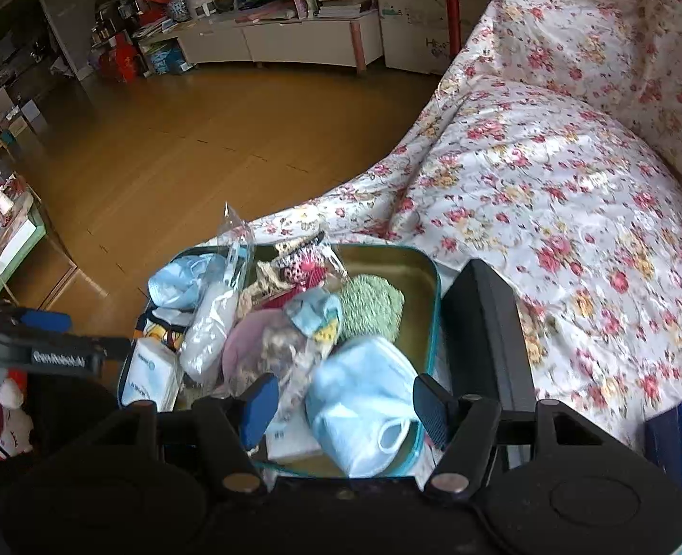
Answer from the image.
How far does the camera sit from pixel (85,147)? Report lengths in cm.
~174.7cm

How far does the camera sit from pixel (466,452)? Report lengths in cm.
~6.3cm

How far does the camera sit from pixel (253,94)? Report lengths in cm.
~154.0cm

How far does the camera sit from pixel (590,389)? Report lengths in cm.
~23.7cm

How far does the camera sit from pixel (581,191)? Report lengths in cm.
~36.5cm

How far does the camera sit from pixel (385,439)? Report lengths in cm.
~21.1cm

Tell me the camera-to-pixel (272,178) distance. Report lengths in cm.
~111.2cm

